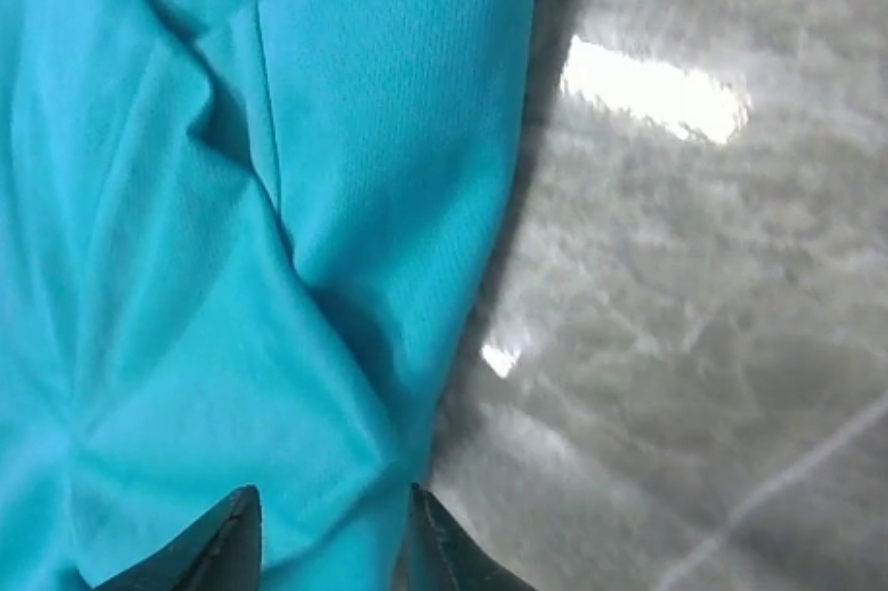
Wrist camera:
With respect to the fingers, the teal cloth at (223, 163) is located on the left.
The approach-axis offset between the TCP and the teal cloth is 8.7 cm.
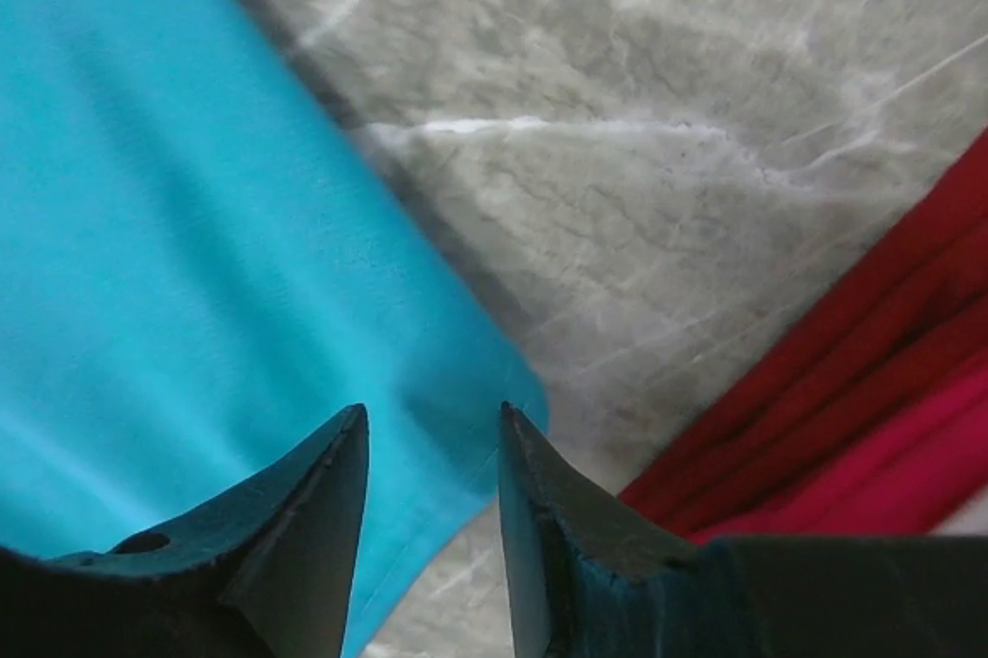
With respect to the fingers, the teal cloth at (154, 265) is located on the left.
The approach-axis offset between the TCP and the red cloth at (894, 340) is 1.6 cm.
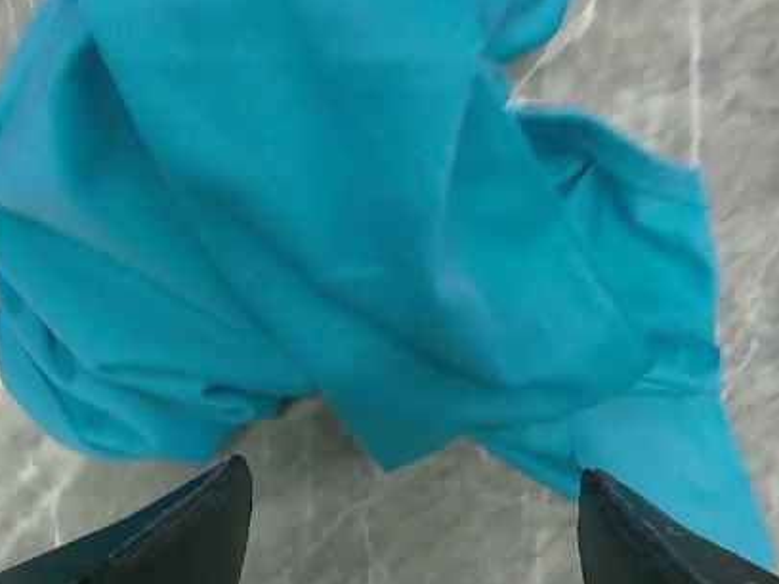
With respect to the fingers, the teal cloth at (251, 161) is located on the left.
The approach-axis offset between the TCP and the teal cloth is 6.3 cm.
